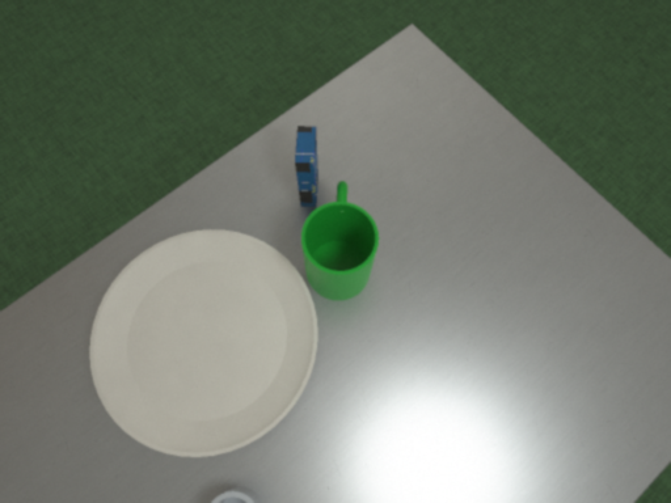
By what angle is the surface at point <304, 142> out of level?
0 degrees

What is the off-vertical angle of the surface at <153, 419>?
70 degrees

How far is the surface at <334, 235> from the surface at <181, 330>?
7 inches

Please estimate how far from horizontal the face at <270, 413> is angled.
25 degrees

